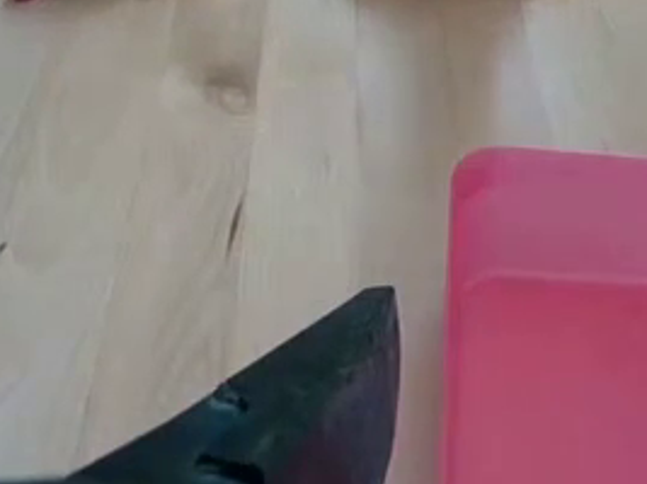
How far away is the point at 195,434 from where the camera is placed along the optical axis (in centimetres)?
7.1

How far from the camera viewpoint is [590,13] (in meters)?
0.427

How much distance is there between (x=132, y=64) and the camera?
0.408 metres

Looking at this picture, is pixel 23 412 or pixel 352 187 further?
pixel 352 187

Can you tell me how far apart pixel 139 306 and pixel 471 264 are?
5.04 inches

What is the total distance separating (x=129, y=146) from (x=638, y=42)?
10.60 inches

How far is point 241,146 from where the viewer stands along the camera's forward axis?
1.224ft

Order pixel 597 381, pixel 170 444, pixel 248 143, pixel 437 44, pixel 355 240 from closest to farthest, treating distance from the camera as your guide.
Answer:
pixel 170 444, pixel 597 381, pixel 355 240, pixel 248 143, pixel 437 44

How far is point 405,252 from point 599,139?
4.66 inches

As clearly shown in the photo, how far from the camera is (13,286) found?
1.088 feet

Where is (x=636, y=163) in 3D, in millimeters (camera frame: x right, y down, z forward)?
(112, -28, 268)

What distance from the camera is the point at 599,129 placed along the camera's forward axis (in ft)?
1.220

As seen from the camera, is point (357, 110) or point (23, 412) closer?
point (23, 412)

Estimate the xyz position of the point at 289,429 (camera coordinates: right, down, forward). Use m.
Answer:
(-0.002, 0.016, 0.070)

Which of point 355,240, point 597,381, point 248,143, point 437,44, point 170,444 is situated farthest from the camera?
point 437,44

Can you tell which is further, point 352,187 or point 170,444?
point 352,187

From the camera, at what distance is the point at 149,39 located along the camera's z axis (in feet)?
1.377

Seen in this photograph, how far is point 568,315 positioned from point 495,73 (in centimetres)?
14.9

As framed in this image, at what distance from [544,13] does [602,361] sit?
22.3cm

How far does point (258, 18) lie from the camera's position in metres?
0.430

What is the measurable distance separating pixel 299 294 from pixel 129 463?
0.256 m

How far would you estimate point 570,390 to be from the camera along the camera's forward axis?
289 mm

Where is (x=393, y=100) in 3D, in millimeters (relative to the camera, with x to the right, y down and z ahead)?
(35, -70, 388)
